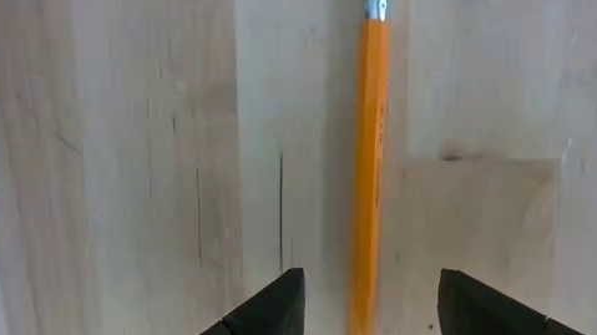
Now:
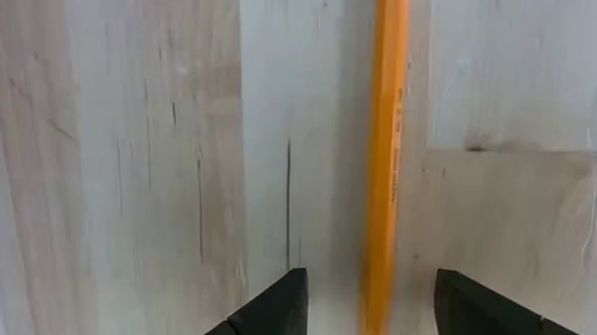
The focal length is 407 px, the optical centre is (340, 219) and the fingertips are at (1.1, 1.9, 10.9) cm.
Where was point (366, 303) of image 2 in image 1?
[354, 301]
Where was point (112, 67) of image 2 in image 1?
[116, 84]
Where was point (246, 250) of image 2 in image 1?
[241, 252]
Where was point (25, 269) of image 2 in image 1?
[29, 271]
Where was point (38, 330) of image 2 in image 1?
[41, 328]
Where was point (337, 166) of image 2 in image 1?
[325, 174]
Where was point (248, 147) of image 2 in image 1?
[244, 157]
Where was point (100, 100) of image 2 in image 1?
[103, 114]
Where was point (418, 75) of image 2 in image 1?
[398, 92]
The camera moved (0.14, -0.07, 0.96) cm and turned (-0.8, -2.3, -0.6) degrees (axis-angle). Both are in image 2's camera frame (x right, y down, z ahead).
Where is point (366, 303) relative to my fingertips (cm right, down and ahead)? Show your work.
Match in image 1: (354, 301)
Lens distortion: small
Corrected for the turn = (354, 301) rotated by (0.8, 2.3, 0.6) degrees = (369, 295)
Disparity in y = 295 - 303 = -8 px, too small to triangulate
Depth: about 10.6 cm
Right of the camera = (x - centre x) * depth / focal length = (366 - 340) * 10.6 / 407 = 0.7 cm
Down from the camera = (y - centre y) * depth / focal length = (303 - 219) * 10.6 / 407 = 2.2 cm
Offset = (right, down, depth) - fingertips = (0.7, 2.2, 10.6) - (1.1, 1.9, 10.9) = (-0.4, 0.3, -0.3) cm
Would the fingertips close on that exact spot? yes
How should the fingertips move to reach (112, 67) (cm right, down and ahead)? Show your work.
Match in image 1: (116, 84)
Lens distortion: small
Corrected for the turn = (116, 84) rotated by (0.8, 2.3, 0.6) degrees = (137, 78)
Disparity in x = 137 - 112 = 25 px
Pixels from centre = 137 - 340 = -203 px
Depth = (focal length * move right - pixels from centre * move ahead) / disparity = (407 * 0.14 - (-203) * 0.96) / 25 = (56.98 - (-194.88)) / 25 = 251.86 / 25 = 10.1 cm
Right of the camera = (x - centre x) * depth / focal length = (112 - 340) * 10.1 / 407 = -5.7 cm
Down from the camera = (y - centre y) * depth / focal length = (67 - 219) * 10.1 / 407 = -3.8 cm
Offset = (right, down, depth) - fingertips = (-5.7, -3.8, 10.1) - (1.1, 1.9, 10.9) = (-6.8, -5.7, -0.8) cm
Would the fingertips close on that exact spot? no
